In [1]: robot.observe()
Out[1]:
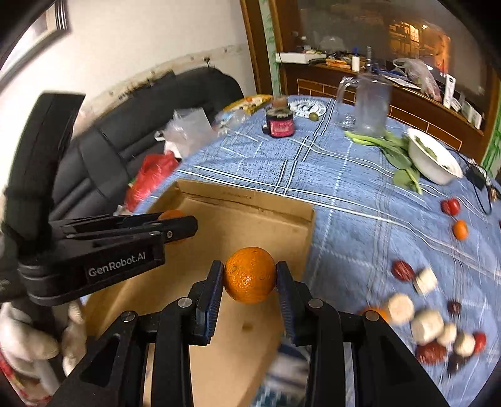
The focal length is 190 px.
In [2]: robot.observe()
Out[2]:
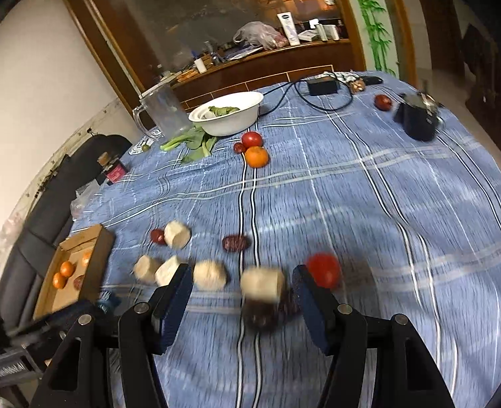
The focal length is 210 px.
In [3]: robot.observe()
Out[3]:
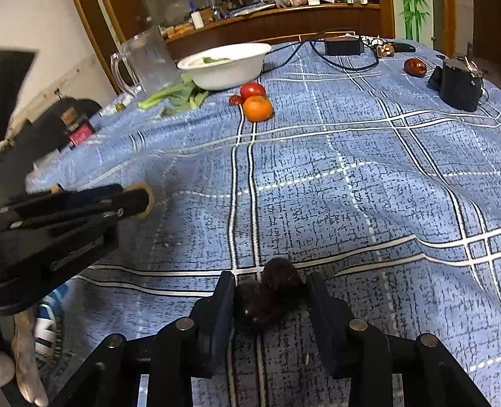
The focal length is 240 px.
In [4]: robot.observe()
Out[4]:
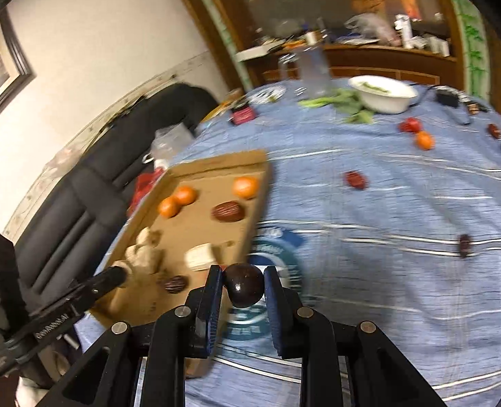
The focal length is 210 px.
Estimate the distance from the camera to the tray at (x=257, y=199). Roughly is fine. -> About 25 cm
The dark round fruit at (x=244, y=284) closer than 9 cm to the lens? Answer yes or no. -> No
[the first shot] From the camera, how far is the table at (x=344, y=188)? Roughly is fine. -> About 26 cm
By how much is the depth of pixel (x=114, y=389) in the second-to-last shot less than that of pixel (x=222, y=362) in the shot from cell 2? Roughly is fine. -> 9 cm
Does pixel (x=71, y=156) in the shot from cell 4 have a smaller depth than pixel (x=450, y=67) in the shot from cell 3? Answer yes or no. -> No
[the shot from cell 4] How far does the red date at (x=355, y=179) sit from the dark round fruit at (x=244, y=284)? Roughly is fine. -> About 20 cm
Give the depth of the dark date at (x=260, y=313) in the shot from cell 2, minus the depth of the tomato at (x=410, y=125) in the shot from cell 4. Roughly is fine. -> -14 cm
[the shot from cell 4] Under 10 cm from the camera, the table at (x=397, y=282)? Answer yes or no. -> No
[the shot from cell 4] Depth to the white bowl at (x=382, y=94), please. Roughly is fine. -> About 30 cm
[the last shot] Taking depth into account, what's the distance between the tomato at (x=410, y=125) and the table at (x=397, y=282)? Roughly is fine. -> About 28 cm
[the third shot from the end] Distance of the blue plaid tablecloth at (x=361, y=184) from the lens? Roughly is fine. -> About 20 cm
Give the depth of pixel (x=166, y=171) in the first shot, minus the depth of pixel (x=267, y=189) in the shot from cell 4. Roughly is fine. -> 36 cm
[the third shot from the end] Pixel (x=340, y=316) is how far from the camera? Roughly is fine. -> About 7 cm
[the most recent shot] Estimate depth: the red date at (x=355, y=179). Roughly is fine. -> About 24 cm
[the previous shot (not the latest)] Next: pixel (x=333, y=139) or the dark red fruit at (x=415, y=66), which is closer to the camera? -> Pixel (x=333, y=139)
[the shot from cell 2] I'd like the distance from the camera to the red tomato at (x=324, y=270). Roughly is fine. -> About 14 cm
